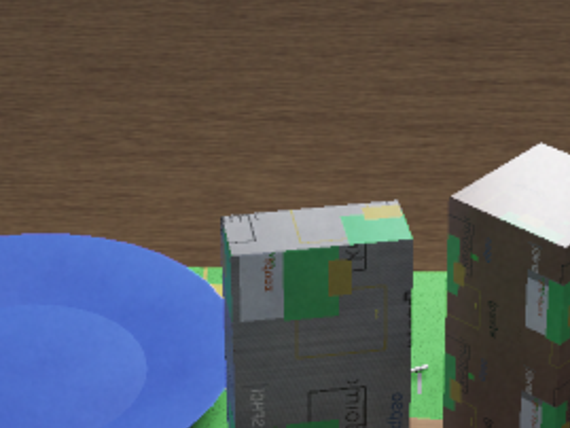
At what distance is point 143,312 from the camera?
4.211 feet

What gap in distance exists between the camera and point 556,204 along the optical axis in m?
1.03

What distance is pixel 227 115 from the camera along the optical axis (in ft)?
9.52

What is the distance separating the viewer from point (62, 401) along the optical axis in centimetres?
121.6

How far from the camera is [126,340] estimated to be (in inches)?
49.89

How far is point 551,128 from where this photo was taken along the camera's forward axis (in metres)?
2.86

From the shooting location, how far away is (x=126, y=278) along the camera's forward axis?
130.6 centimetres

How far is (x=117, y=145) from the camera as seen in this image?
9.298 feet
